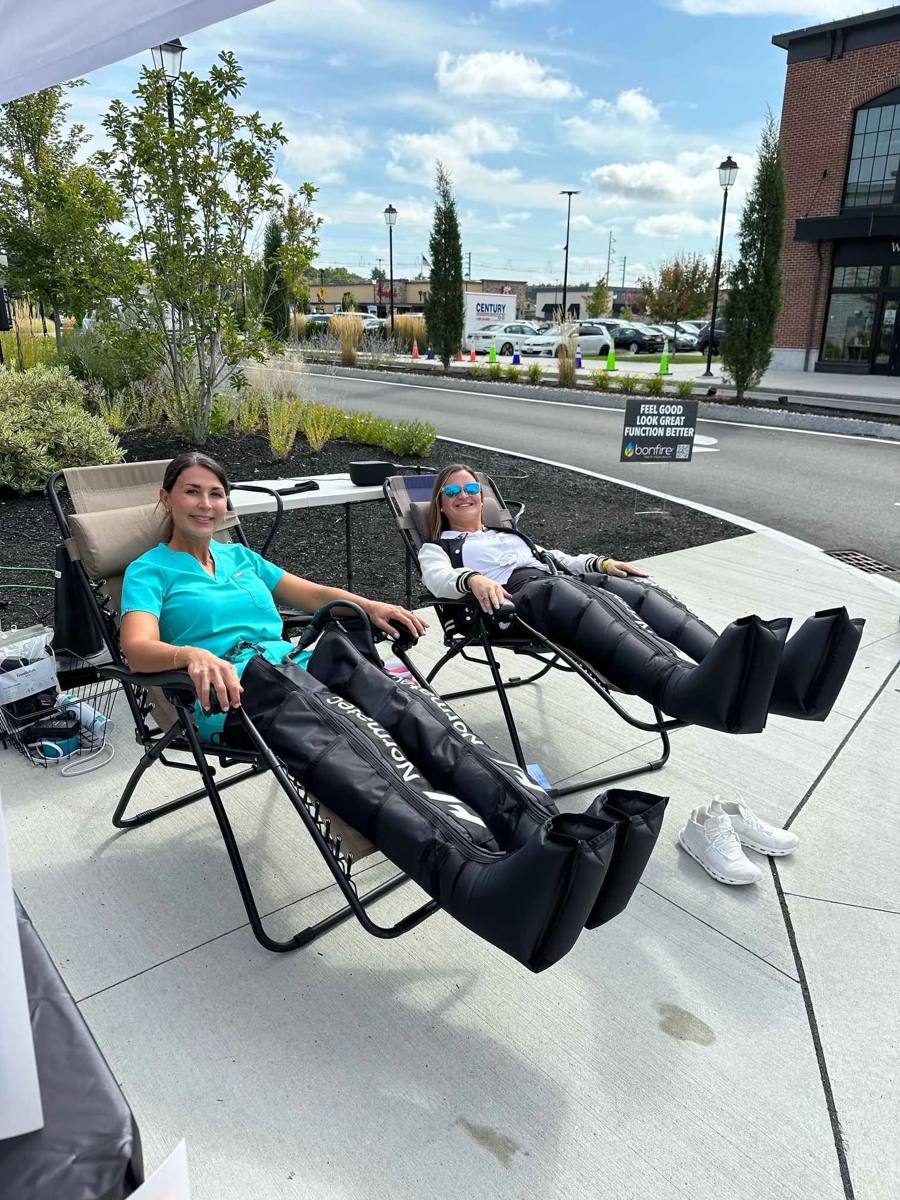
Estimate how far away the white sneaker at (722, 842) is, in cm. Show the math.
Edge pixels: (696, 807), (744, 886)
Actual size parallel to the image plane ~ 29.4 cm
Apparent size = sqrt((744 - 696)**2 + (886 - 807)**2) = 92 px
Focal length ~ 810 px
Depth = focal length * actual size / apparent size = 810 * 29.4 / 92 = 258.8 cm
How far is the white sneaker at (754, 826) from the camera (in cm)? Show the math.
Edge pixels: (711, 802), (790, 854)
Actual size parallel to the image plane ~ 31.0 cm
Apparent size = sqrt((790 - 711)**2 + (854 - 802)**2) = 95 px
Depth = focal length * actual size / apparent size = 810 * 31.0 / 95 = 264.3 cm
